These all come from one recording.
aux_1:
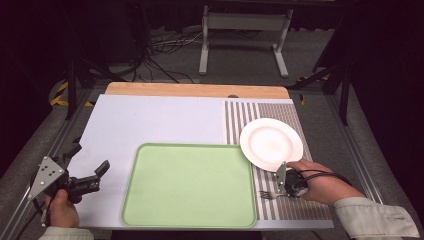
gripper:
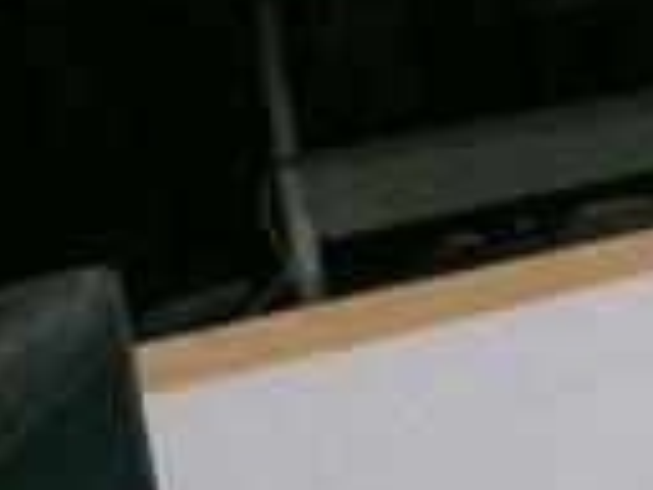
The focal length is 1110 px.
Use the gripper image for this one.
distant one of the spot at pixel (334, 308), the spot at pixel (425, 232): the spot at pixel (425, 232)
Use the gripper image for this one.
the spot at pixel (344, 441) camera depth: 0.41 metres
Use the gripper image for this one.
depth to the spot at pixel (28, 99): 1.91 metres
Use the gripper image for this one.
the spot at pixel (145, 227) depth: 2.01 metres
